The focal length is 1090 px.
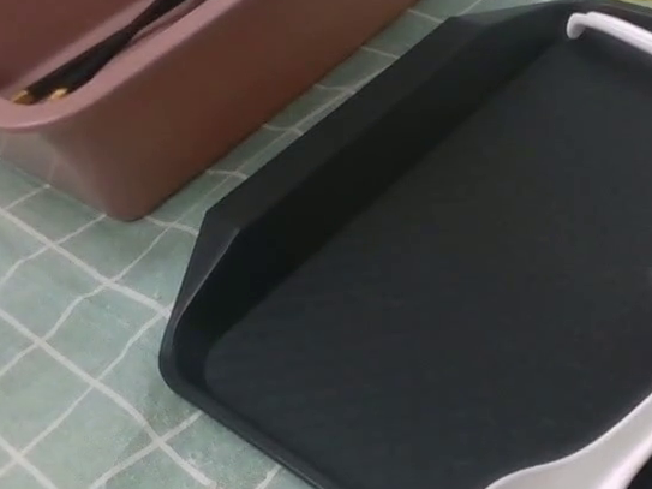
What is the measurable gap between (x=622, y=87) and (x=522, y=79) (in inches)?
1.98

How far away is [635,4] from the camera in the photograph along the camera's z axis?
56.0cm

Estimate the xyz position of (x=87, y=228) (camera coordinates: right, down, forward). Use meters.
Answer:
(-0.116, -0.008, 0.539)

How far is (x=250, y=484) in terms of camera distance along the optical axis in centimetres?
40.6

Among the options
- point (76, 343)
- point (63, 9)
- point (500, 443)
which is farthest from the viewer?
point (63, 9)

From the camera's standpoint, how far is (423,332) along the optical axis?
431mm

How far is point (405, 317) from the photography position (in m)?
0.439

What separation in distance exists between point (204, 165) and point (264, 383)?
0.150 metres

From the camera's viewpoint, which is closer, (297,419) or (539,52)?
(297,419)

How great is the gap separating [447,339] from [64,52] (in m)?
0.354

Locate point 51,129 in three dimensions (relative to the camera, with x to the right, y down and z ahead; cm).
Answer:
(-11.4, -4.8, 46.2)

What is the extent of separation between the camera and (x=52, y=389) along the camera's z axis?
18.46 inches

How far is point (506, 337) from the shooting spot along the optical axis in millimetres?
417

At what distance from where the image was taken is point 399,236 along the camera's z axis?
0.474 metres

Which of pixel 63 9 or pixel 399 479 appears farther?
pixel 63 9

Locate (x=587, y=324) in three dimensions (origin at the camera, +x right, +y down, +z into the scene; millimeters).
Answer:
(100, 31, 408)

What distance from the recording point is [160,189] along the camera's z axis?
53.2 cm

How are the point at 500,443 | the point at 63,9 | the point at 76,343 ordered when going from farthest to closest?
the point at 63,9, the point at 76,343, the point at 500,443

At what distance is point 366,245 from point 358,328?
47 mm

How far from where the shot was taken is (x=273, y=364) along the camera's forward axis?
1.447 feet

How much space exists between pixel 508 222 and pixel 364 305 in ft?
0.236

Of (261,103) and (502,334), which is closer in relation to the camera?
(502,334)

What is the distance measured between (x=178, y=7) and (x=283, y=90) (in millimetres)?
144
